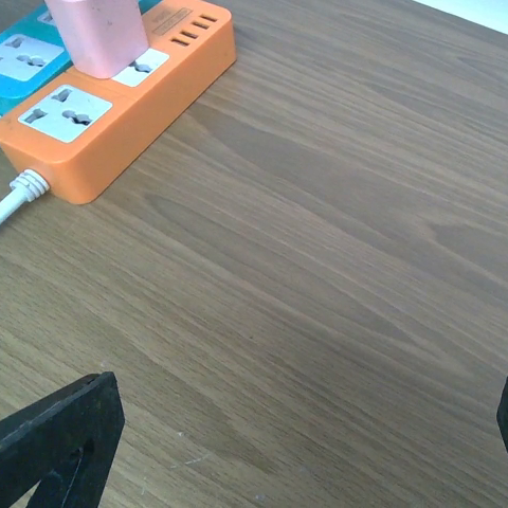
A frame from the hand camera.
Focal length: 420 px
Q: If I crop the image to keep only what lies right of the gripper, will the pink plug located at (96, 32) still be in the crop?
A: no
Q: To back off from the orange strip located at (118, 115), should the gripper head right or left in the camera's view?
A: right
